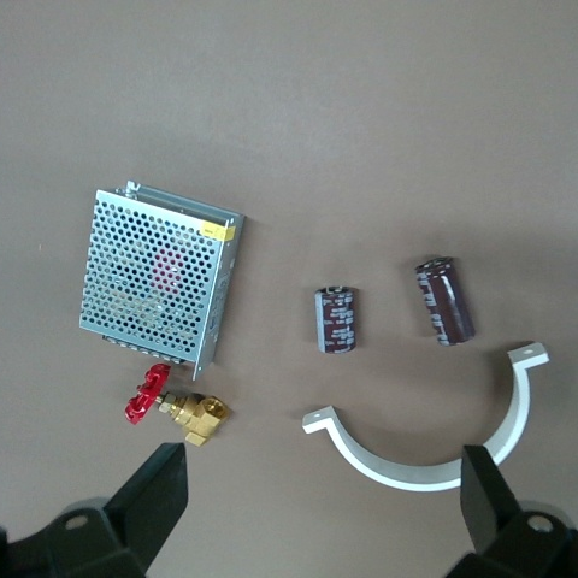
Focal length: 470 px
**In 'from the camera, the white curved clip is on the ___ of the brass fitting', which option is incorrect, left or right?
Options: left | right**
left

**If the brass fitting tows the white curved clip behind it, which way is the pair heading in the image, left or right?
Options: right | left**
left

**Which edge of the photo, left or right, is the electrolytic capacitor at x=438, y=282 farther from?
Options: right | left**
left

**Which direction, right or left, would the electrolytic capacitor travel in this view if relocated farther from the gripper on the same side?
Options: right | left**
right

